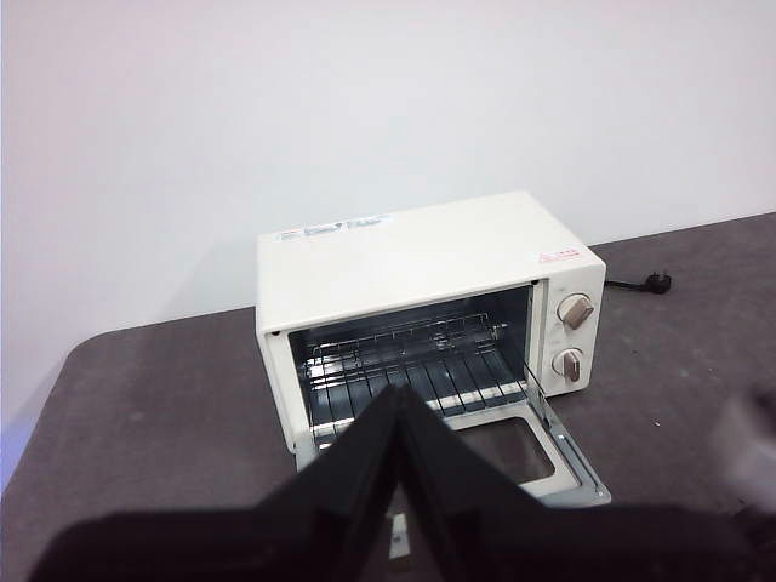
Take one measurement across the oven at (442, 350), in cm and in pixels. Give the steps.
Actual size ≈ 36.8 cm
Endpoints: (261, 354), (595, 347)
Apparent size = √((595 - 261)² + (354 - 347)²) = 334 px
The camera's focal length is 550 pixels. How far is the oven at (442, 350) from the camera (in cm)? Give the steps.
Depth = focal length · actual size / apparent size = 550 · 36.8 / 334 = 60.6 cm
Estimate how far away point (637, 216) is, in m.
0.998
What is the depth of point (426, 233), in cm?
65.2
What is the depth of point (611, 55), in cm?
83.1
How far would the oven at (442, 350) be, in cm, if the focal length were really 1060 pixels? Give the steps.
Depth = focal length · actual size / apparent size = 1060 · 36.8 / 334 = 116.8 cm
